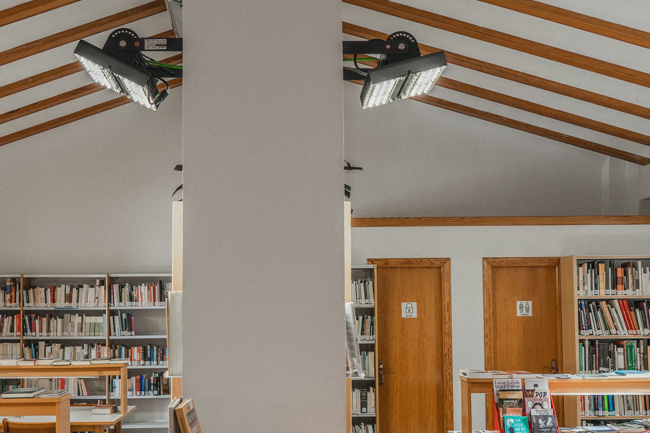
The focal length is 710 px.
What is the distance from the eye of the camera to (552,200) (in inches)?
331

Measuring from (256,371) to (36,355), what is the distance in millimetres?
6075

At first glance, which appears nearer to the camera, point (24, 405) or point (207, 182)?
point (207, 182)

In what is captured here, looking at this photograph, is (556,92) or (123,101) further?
(123,101)

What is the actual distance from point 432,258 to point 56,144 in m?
4.66

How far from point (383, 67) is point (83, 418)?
12.9 ft

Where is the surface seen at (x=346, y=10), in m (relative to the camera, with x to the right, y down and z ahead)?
(0.18, -1.90, 6.68)

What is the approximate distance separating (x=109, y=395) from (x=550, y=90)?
5493 millimetres

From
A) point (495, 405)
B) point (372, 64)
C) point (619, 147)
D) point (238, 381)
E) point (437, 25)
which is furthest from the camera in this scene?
point (619, 147)

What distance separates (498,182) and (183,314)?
6299mm

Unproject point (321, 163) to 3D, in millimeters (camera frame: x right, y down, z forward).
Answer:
(-17, -200, 2739)

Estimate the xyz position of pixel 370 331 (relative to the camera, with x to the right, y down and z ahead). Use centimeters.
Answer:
(45, 115, 702)

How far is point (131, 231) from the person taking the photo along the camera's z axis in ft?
27.0

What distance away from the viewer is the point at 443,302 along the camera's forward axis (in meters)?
7.00

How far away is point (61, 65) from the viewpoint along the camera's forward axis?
6820 mm

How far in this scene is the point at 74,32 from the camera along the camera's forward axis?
6300mm

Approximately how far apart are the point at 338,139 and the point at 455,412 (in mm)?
4775

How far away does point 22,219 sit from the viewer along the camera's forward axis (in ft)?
26.9

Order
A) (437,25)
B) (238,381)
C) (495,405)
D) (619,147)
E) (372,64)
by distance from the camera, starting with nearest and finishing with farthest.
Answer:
(238,381)
(372,64)
(495,405)
(437,25)
(619,147)

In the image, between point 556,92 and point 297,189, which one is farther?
point 556,92

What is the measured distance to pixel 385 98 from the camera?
3.49 meters

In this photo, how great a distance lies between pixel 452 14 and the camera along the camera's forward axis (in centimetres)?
595

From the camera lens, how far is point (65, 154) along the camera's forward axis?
831cm
